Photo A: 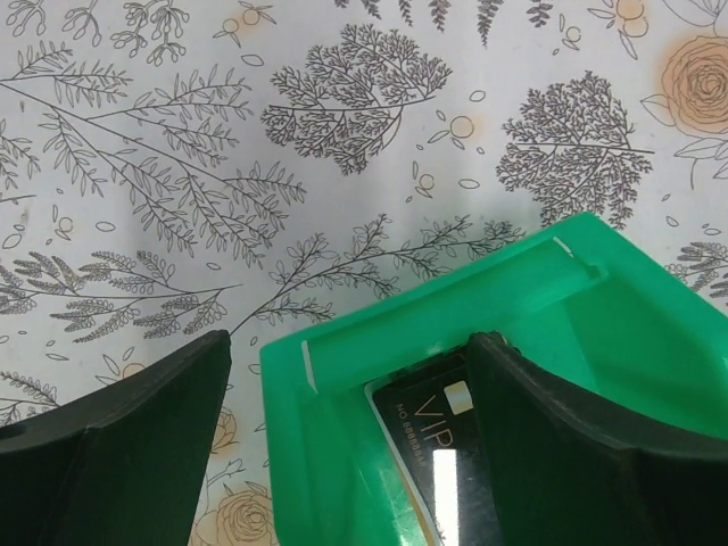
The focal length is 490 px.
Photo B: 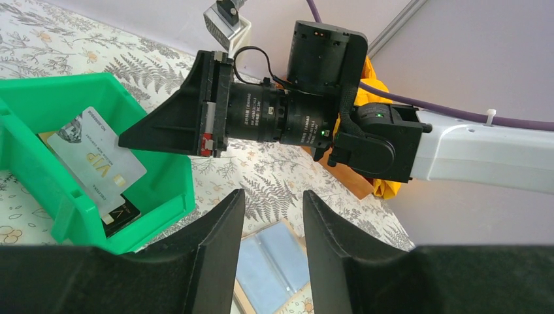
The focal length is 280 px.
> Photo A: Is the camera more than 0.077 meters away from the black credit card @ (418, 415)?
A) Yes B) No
A)
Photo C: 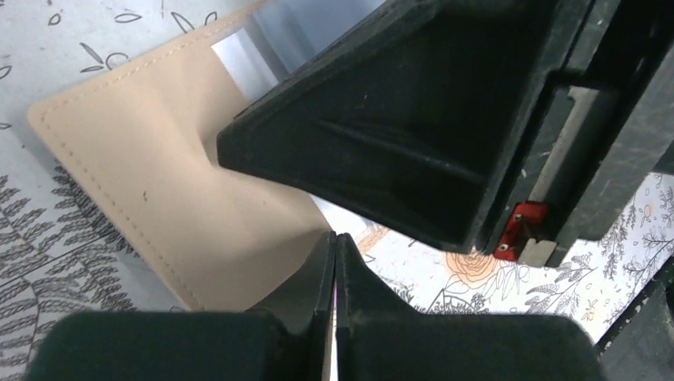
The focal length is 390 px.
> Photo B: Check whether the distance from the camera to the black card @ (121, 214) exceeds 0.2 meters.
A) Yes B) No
A)
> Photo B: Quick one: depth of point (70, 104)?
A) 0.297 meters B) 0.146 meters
A)
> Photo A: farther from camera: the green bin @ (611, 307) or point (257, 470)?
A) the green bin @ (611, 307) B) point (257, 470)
B)
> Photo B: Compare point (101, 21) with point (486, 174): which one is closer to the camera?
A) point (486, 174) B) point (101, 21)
A)
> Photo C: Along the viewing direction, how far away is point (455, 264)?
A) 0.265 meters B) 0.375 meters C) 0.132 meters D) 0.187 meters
D)
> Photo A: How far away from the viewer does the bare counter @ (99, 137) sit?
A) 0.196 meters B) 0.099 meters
A)
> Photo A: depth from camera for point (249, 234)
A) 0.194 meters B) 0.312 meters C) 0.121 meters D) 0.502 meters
A)
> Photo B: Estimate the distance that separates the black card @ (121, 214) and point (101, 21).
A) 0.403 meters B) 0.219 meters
A)
